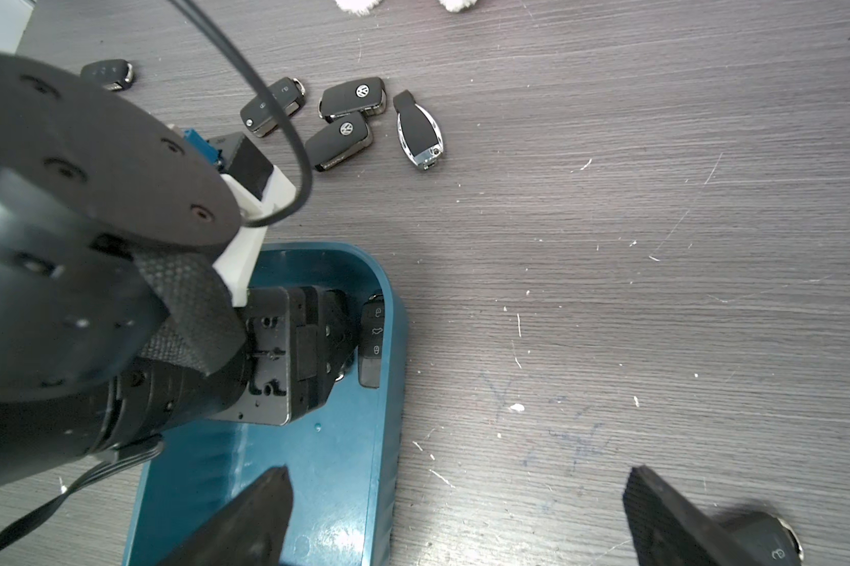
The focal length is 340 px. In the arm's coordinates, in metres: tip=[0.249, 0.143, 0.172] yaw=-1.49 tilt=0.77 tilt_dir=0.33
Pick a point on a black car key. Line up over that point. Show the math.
Black car key: at (358, 95)
Going straight down, the gripper lands at: (523, 426)
Error right in the picture ≈ -0.144 m
Error up in the picture ≈ 0.276 m
Picture right, in the arm's axes = (cos(yaw), sin(yaw)) = (cos(-1.49), sin(-1.49)) = (0.081, -0.997)
Picture up, in the arm's axes = (-sin(yaw), cos(yaw)) = (0.997, 0.081)
Move = error right * picture right + error up * picture up = -0.144 * (0.081, -0.997) + 0.276 * (0.997, 0.081) = (0.264, 0.166) m
Goal = tip + move = (0.249, 0.143) + (0.264, 0.166) = (0.513, 0.309) m
Length of the move = sqrt(0.264^2 + 0.166^2) = 0.312 m
Lined up before the move (within 0.02 m)? 0.312 >= 0.02, so no
